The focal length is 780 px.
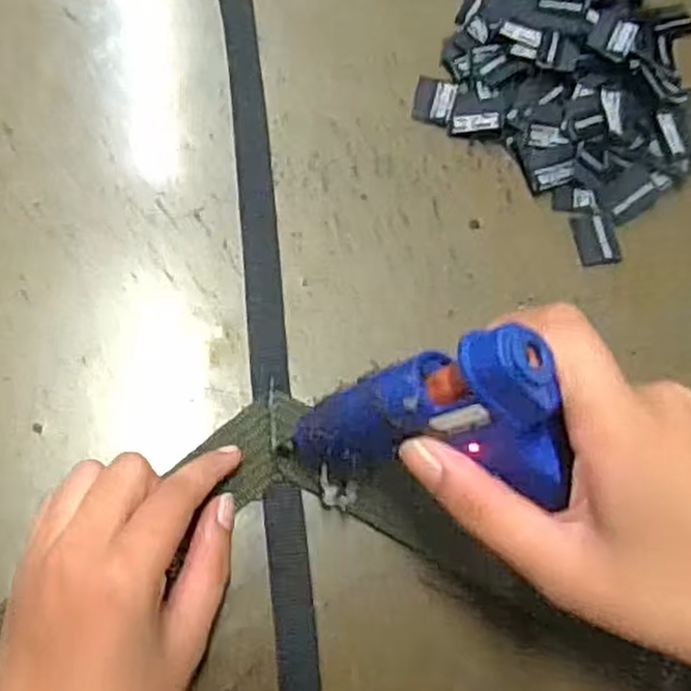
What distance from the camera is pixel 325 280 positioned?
0.356 meters

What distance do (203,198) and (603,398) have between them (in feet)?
0.656

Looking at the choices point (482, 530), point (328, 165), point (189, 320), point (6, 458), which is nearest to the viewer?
point (482, 530)

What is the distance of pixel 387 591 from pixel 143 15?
0.969ft

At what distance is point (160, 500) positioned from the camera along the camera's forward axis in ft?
0.915

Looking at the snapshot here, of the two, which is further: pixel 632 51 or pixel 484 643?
pixel 632 51

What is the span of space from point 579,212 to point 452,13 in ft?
0.394

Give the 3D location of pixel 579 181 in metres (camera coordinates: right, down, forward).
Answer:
(0.105, -0.077, 0.389)

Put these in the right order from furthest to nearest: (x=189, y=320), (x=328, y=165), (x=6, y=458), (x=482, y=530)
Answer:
(x=328, y=165), (x=189, y=320), (x=6, y=458), (x=482, y=530)

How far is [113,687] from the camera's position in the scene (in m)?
0.247

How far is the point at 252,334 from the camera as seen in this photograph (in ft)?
1.125

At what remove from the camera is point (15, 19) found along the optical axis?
362mm

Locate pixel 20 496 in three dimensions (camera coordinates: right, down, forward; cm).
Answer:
(-13.6, 6.3, 30.6)

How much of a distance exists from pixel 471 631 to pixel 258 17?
0.301 m

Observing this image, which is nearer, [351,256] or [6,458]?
[6,458]

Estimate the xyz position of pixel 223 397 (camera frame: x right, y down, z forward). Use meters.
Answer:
(-0.055, 0.022, 0.332)

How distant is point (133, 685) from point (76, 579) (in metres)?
0.040

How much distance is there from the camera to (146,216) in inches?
13.74

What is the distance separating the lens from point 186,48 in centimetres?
37.5

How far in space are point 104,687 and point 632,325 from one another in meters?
0.277

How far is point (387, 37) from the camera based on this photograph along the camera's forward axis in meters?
0.398

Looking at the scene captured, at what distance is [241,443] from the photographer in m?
0.327

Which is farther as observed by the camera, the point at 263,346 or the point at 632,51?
the point at 632,51
